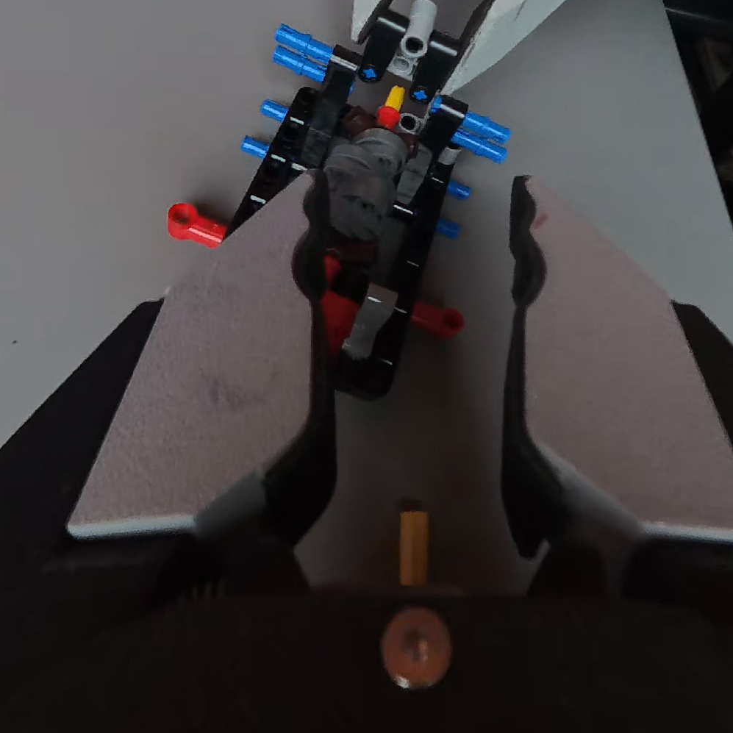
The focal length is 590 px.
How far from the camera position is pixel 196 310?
3.71 inches

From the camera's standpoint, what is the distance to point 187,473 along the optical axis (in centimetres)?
7.5

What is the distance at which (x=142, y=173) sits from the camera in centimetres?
16.9

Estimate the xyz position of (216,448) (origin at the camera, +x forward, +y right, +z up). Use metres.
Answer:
(0.077, -0.017, -0.008)

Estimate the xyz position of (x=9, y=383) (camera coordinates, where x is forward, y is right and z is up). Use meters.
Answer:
(0.151, -0.082, 0.000)

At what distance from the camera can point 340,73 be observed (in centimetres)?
14.9

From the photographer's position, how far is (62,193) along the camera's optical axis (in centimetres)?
16.2

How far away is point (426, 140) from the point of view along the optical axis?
0.16 m

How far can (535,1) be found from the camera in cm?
14.2

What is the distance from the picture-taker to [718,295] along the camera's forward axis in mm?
213

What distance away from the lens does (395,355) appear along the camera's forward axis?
16.1 centimetres

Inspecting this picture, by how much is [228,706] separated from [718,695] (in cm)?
3.9

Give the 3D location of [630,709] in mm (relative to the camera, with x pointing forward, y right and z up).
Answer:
(52, 21, -25)
